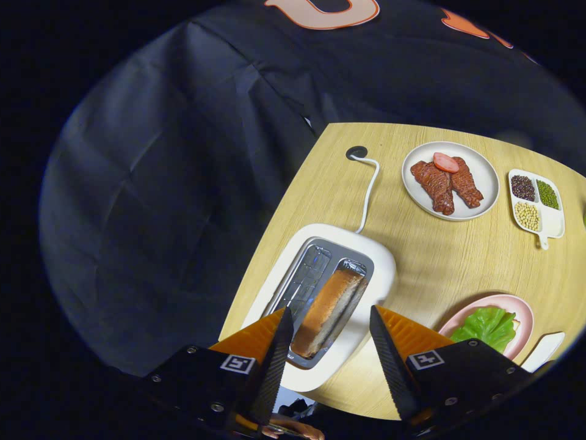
**Roughly how far is the toaster at (x=377, y=264) from the worktop at (x=452, y=263) in the actual scene? Answer in mm.**
around 206 millimeters

**ok so the toaster at (x=377, y=264) and point (x=468, y=207), which one is further away from the camera in this shot**
point (x=468, y=207)

**Roughly how far is point (x=383, y=219) from point (x=468, y=207) in the actual scene? Answer in mm.**
around 175 millimeters

**Which sits in front relative to the camera, the worktop at (x=452, y=263) or point (x=361, y=304)?**
point (x=361, y=304)

**point (x=169, y=193) or point (x=383, y=219) nearer to camera**
point (x=383, y=219)

**Estimate the camera's range to point (x=241, y=205). Answer in mm.**
around 872 millimeters

**How much distance separates the camera from point (x=472, y=251)? Answer in mm.**
around 235 millimeters

**From where this photo was taken, how far away is point (x=301, y=223)? Answer in mm.**
around 470 millimeters

